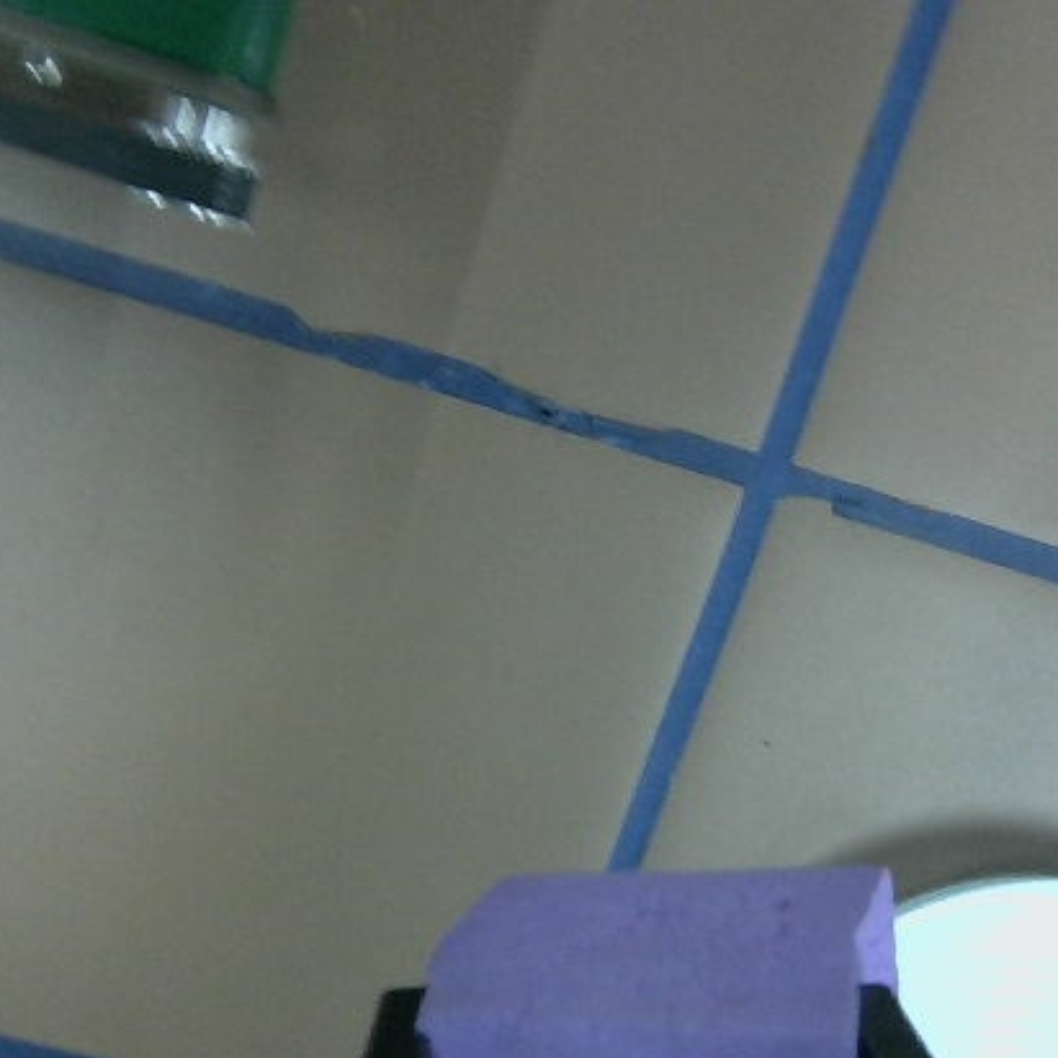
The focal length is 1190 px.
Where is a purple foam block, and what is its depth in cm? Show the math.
Position in the image: (644, 1036)
Opposite edges: (428, 1051), (855, 1051)
Size in pixels = 855 - 428 = 427 px
True size ~ 4.9 cm
Depth = focal length * true size / size in pixels = 1190 * 4.9 / 427 = 13.7 cm
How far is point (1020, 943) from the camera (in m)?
0.372
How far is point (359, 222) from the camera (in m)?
0.314
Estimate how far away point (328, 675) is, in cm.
34.7
